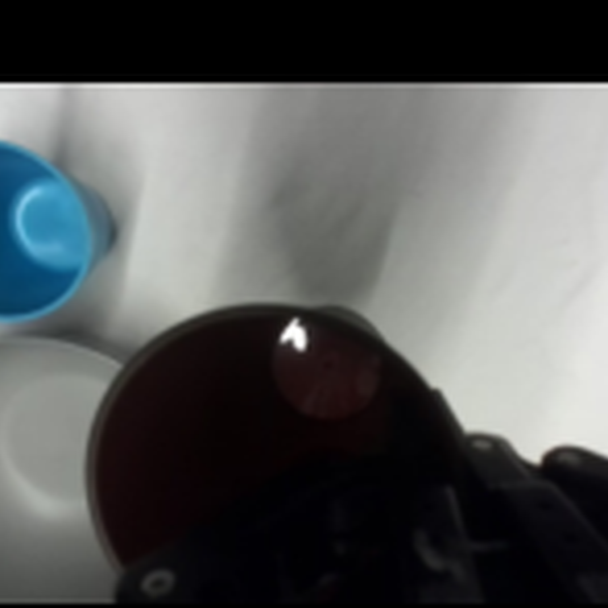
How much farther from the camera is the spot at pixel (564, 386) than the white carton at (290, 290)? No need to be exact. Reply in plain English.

I can't answer that: there isn't a white carton in the photo.

please estimate depth for the small bright blue cup
No need to be exact. Reply in plain English.

The camera is separated from the small bright blue cup by 30 centimeters.

